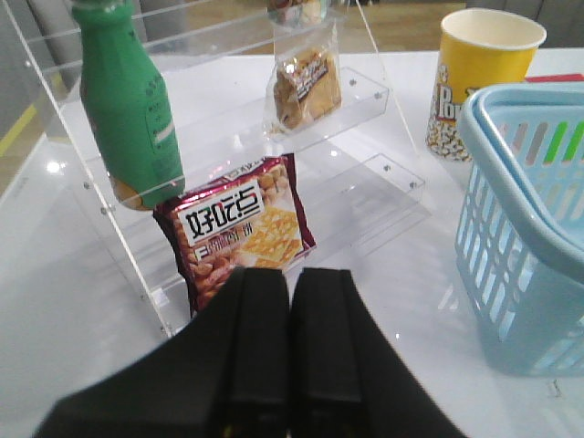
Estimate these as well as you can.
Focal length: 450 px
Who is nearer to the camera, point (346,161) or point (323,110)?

point (323,110)

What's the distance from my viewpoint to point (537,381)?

approx. 15.6 inches

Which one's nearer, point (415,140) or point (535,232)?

point (535,232)

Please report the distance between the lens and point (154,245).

approx. 20.5 inches

